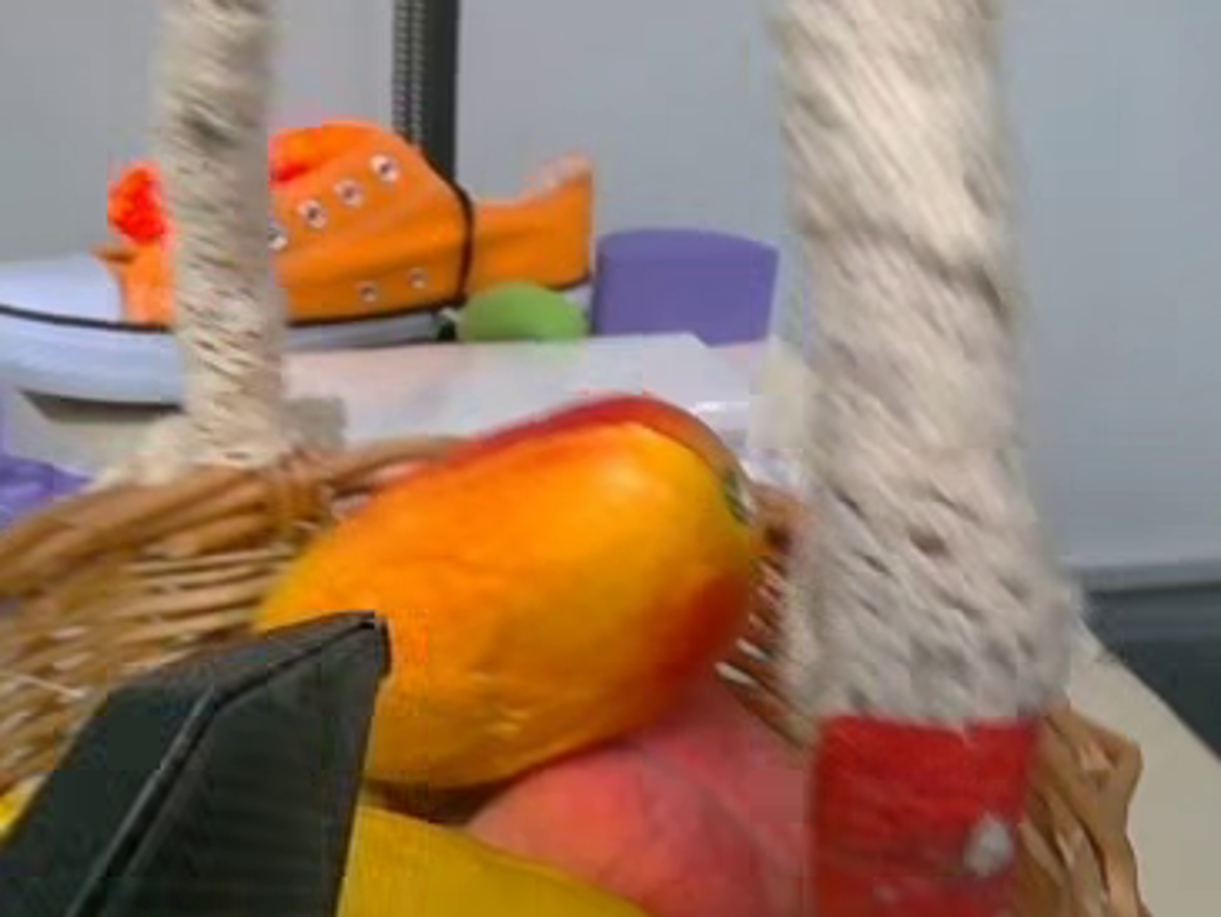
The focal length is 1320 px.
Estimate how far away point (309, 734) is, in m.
0.09
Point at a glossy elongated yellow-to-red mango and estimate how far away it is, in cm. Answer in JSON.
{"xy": [560, 573], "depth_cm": 21.1}
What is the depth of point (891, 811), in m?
0.10
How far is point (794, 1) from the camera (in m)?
0.10
